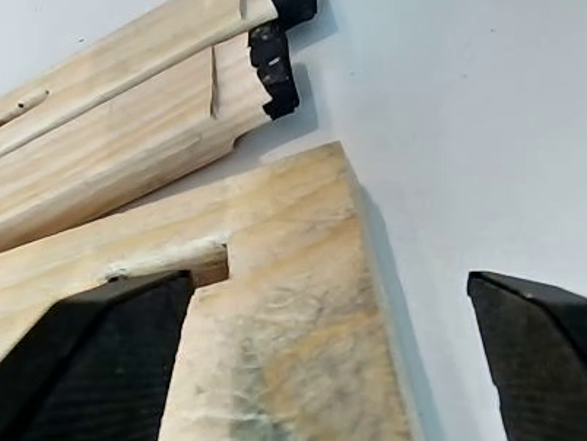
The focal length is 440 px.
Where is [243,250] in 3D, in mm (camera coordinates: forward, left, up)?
(121, 14, -8)

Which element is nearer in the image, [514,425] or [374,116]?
[514,425]

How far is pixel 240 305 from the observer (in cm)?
11.1

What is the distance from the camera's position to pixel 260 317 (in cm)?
10.8

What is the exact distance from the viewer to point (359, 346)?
0.104 meters

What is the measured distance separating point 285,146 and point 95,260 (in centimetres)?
7.3

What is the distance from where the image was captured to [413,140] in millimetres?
144

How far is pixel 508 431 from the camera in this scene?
0.076 m

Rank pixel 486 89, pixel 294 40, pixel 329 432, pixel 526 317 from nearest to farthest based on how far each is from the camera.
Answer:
pixel 526 317 < pixel 329 432 < pixel 486 89 < pixel 294 40

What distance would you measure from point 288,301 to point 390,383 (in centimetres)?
3.1

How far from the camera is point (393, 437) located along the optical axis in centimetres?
8.8

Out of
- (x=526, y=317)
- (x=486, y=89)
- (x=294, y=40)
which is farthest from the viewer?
(x=294, y=40)

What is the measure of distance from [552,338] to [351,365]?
0.051 meters

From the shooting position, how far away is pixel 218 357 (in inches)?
4.25

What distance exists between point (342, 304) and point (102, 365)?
5.7cm

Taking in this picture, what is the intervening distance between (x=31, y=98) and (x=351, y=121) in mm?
139

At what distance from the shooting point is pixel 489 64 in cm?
14.8

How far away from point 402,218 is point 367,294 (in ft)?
0.115

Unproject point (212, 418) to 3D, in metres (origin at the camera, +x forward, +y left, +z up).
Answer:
(0.108, 0.020, -0.049)

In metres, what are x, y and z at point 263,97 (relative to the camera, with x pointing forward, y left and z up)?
(0.159, 0.010, 0.043)

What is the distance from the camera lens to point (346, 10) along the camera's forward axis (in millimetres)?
187

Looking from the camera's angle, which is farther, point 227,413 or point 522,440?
point 227,413

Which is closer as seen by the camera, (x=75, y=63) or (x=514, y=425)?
(x=514, y=425)
